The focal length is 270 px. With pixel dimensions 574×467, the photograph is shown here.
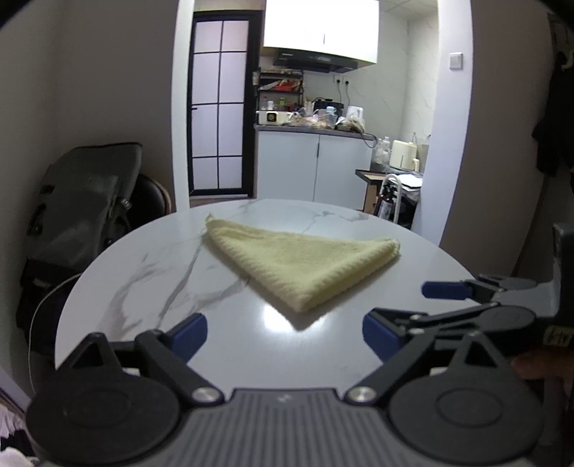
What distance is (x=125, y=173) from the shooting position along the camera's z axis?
0.626 metres

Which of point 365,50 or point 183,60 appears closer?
point 183,60

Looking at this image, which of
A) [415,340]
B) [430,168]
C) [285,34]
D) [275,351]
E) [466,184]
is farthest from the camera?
[285,34]

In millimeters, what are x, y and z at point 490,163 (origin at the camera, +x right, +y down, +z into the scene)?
(998, -437, 934)

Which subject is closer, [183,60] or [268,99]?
[183,60]

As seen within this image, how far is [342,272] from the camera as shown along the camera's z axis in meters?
0.289

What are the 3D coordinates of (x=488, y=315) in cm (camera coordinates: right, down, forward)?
(13.4, 4.1, 13.3)

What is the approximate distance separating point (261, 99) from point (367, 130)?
1.092 metres

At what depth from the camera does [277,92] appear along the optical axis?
2.060 metres

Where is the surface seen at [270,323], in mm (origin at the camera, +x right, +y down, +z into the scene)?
(-13, 66, 247)

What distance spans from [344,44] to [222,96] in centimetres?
119.6

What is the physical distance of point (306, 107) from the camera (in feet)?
6.812

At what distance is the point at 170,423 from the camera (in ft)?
0.150

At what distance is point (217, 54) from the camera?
1880 mm

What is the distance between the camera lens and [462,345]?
2.94 inches

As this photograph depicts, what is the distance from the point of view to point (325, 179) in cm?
213.9

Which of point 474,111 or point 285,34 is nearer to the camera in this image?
point 474,111

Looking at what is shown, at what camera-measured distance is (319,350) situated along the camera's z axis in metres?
0.221

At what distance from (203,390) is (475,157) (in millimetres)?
1313

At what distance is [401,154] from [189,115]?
6.373 feet

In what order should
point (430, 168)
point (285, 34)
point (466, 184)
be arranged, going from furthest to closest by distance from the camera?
point (285, 34), point (430, 168), point (466, 184)

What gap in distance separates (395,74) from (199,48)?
1955 mm

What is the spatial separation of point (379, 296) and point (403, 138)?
2704 millimetres
